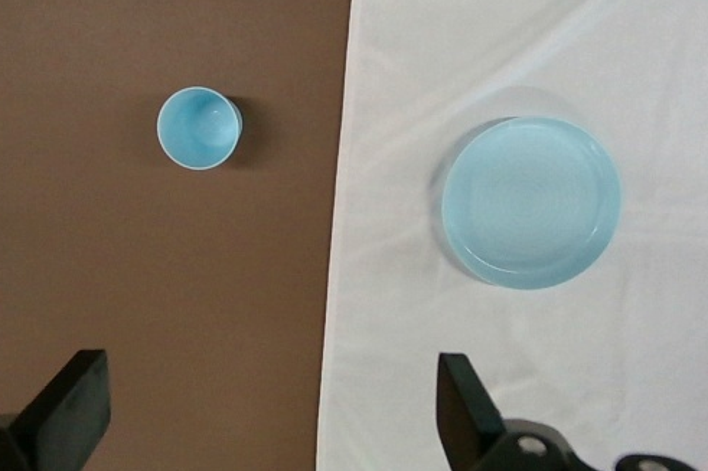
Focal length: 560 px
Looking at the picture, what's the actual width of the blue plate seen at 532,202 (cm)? 19 cm
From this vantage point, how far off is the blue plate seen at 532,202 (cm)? 59 cm
